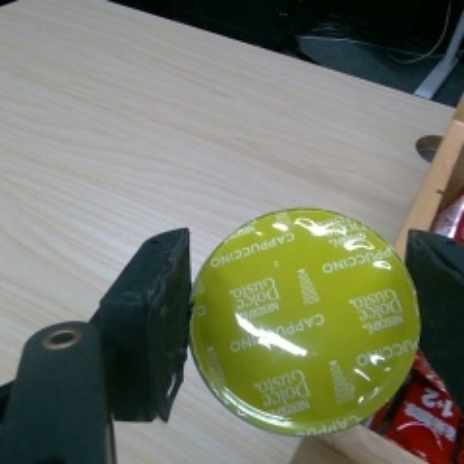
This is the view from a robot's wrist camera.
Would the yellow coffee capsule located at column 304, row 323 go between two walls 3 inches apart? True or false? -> true
